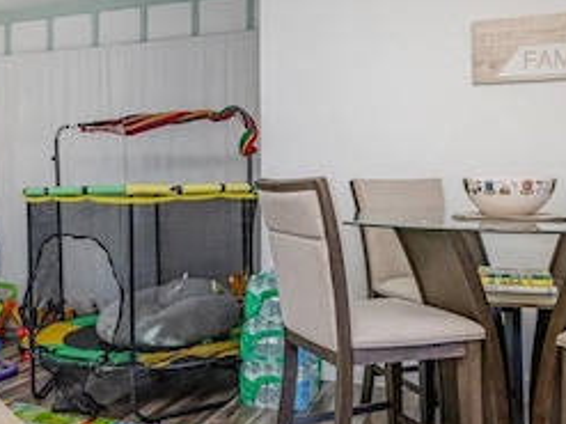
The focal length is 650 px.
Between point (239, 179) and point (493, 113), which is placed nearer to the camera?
point (493, 113)

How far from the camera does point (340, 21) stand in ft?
11.4

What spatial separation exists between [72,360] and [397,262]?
161 cm

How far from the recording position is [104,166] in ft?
15.3

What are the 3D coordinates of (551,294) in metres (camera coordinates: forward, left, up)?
(2.27, -0.88, -0.27)

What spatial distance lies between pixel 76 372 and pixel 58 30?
8.86 ft

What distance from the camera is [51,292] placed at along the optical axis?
11.4ft

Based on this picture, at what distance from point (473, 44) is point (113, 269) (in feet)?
7.00

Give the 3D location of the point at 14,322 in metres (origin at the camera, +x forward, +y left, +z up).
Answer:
(4.40, 1.89, -0.77)

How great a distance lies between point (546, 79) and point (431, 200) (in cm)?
81

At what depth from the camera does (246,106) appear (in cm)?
430

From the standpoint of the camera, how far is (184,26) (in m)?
4.46

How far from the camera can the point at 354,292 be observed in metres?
3.59

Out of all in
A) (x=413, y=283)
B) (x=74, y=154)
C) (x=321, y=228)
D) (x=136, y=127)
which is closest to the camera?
(x=321, y=228)

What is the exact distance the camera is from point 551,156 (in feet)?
10.5

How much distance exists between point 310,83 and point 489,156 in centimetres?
100

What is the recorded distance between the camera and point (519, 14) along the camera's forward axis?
3223 millimetres

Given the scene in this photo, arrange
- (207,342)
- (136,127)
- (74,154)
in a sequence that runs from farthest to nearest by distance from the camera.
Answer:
(74,154) → (136,127) → (207,342)

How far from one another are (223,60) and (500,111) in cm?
189

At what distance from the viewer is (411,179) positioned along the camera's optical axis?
10.6ft

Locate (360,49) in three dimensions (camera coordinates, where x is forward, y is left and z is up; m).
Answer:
(3.46, -0.40, 0.87)

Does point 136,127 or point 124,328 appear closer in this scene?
point 124,328

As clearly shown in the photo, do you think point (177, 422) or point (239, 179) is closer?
point (177, 422)
